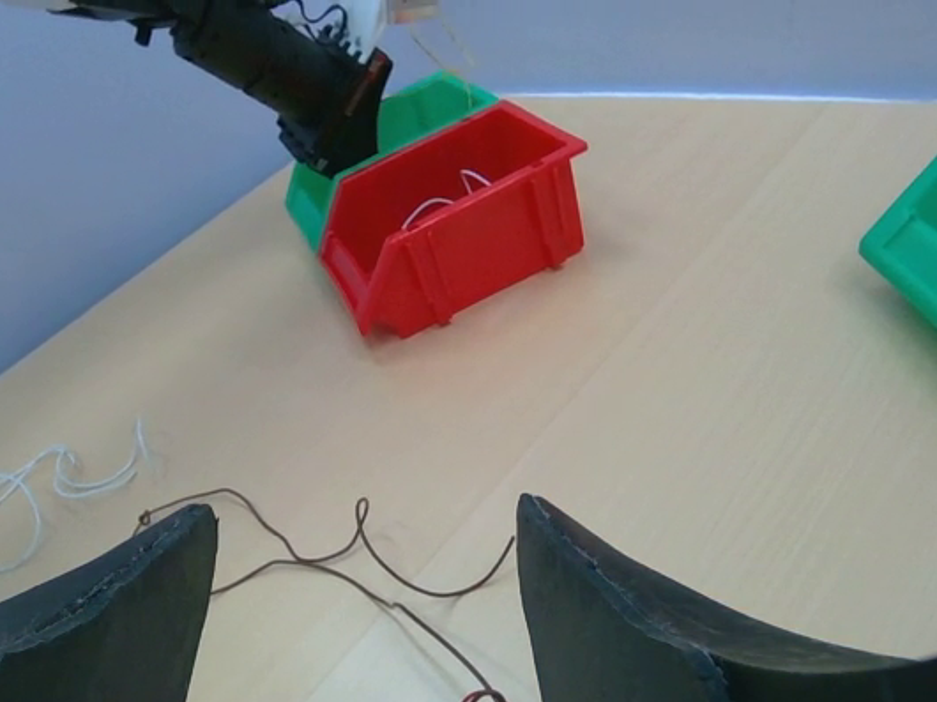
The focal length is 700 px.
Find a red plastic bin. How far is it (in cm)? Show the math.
Location: (403, 280)
Edge pixels: (334, 281), (569, 164)
Size in the image = √((569 - 334)² + (281 - 164)²) = 263 px
True size ≈ 17.7 cm
Distance from the camera = focal length · true size / size in the image = 700 · 17.7 / 263 = 47.1 cm
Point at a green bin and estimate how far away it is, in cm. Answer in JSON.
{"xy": [430, 105], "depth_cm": 61.2}
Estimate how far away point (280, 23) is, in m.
0.474
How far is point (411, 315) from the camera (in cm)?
47.0
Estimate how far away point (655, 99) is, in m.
0.621
